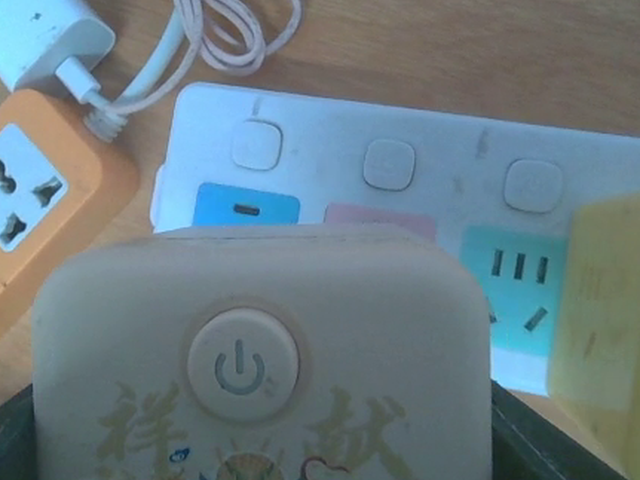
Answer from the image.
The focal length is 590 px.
**Question:** What distance separates the spot at pixel (31, 91) from the camera?
**Answer:** It's about 19.2 cm away.

**Question:** What distance is the spot at pixel (406, 51) from the camera at?
**Answer:** Maybe 20.9 cm.

**Question:** What's the camera depth reading for the spot at pixel (386, 323)?
**Answer:** The depth is 6.8 cm.

**Question:** Depth to the spot at pixel (268, 210), please.
**Answer:** Depth: 18.4 cm.

**Question:** From this vantage point, how far off is the spot at pixel (27, 161)?
**Answer:** About 19.2 cm from the camera.

**Question:** is the spot at pixel (418, 39) closer than 40 cm to the camera
True or false?
**Answer:** True

**Question:** Determine the distance from the spot at pixel (406, 51) to the spot at pixel (268, 210).
**Answer:** Roughly 7.9 cm.

